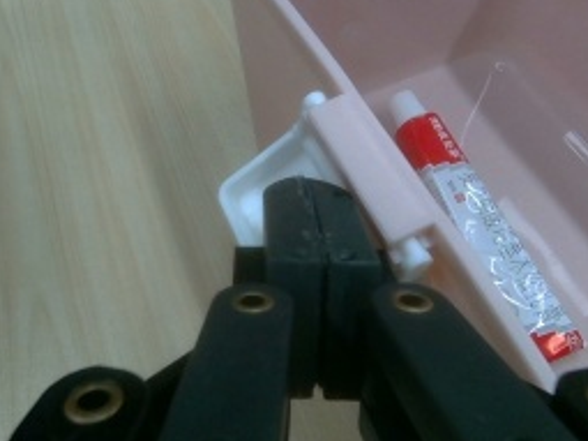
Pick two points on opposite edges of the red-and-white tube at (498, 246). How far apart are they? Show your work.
Actual span: about 12.7 cm
Edge pixels: (396, 98), (570, 351)
Span in pixels = sqrt((570 - 396)^2 + (351 - 98)^2) = 307 px
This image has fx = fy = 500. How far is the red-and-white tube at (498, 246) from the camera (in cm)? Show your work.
Depth = focal length * actual span / span in pixels = 500 * 12.7 / 307 = 20.7 cm
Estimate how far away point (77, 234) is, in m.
0.223
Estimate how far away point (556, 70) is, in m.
0.243
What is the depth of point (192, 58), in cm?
27.7
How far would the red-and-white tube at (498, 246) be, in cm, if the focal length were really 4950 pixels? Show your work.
Depth = focal length * actual span / span in pixels = 4950 * 12.7 / 307 = 204.8 cm
